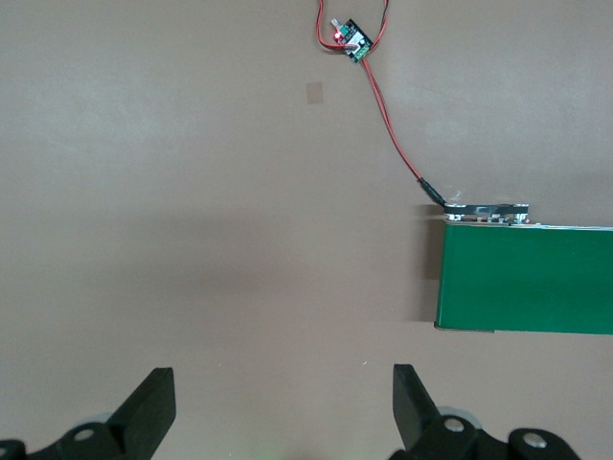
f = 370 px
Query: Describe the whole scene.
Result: A plain beige-grey surface fills most of the view, with a green rectangular object at the right edge. Red and black wires run from it to a little electronic board near the top. Two black gripper fingers reach in from the bottom.
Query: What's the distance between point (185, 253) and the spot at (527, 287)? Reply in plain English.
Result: Straight-line distance, point (185, 253) to the spot at (527, 287): 51.2 centimeters.
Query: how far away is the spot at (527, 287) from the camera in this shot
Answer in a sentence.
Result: The estimated depth of the spot at (527, 287) from the camera is 50.5 centimeters.
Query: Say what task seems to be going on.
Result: Possibly handling wired electronics
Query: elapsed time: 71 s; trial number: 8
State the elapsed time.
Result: 71 s
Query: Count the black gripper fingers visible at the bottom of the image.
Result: Two
